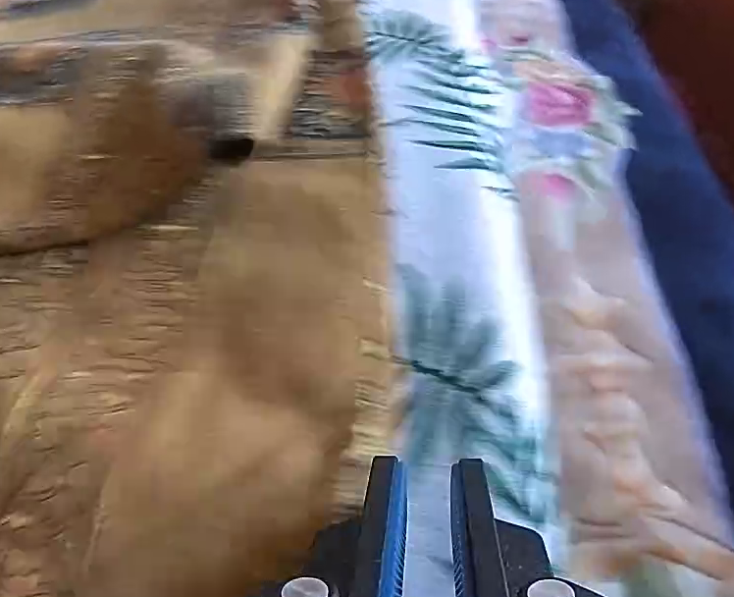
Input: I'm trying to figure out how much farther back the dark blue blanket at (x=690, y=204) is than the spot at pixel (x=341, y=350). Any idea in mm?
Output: It's 461mm farther away.
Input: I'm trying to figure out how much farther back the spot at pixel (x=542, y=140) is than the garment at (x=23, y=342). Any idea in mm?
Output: It's 529mm farther away.
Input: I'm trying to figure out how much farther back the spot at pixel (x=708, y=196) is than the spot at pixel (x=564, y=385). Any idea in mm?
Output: It's 171mm farther away.
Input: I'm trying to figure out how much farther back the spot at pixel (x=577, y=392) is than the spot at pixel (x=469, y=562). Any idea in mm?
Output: It's 377mm farther away.
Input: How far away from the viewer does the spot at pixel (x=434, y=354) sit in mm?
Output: Somewhere near 174mm.
